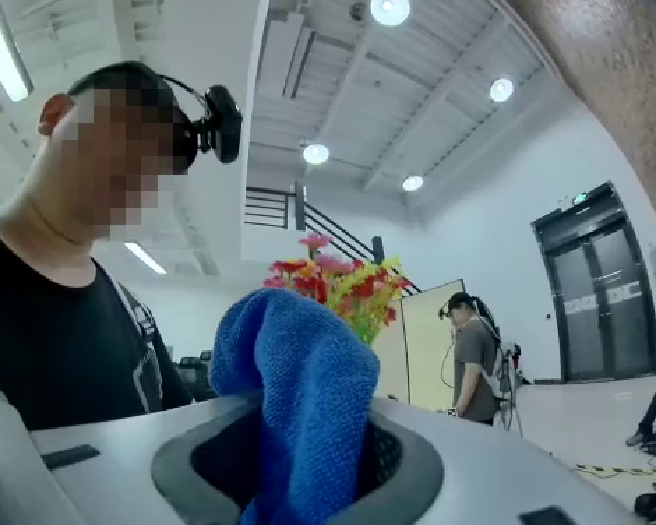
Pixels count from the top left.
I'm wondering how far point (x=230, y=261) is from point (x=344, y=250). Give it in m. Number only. 2.087
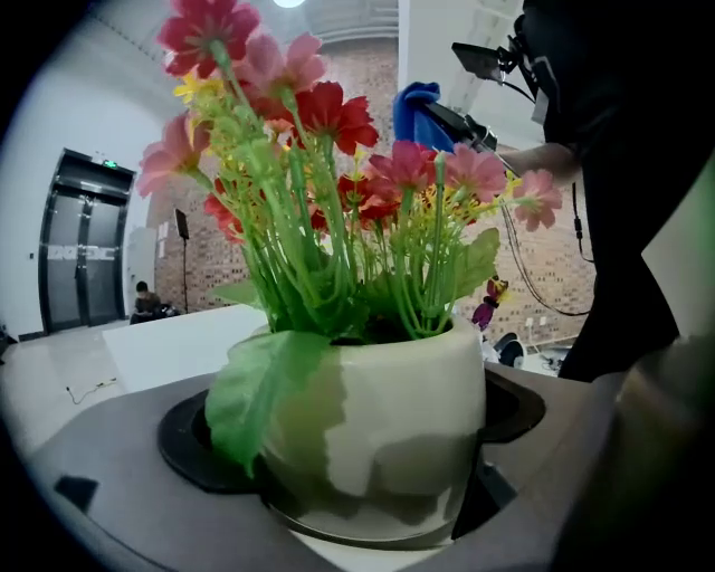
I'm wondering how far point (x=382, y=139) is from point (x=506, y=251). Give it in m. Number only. 1.738
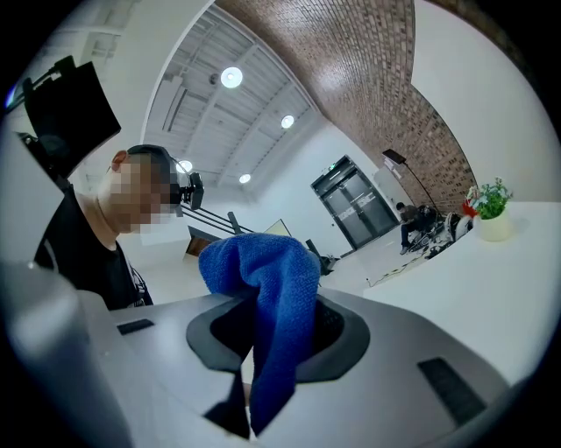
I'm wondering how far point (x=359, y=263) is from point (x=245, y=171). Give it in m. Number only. 6.467
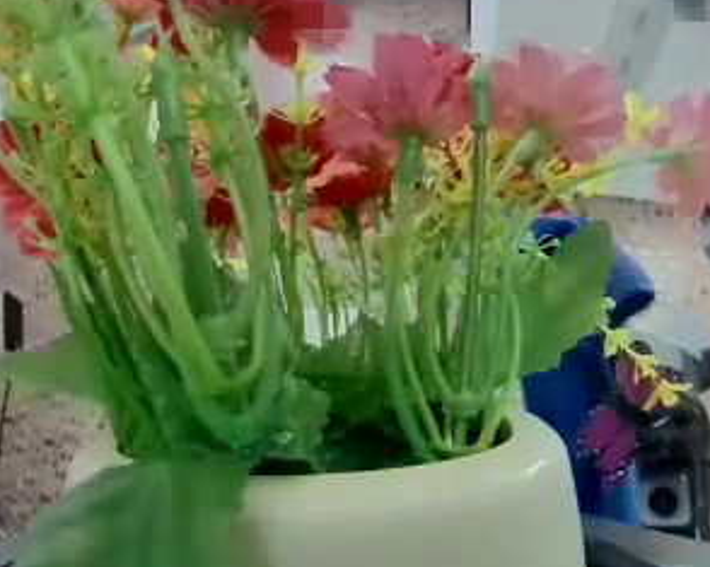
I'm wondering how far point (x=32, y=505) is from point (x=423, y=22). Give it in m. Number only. 4.482
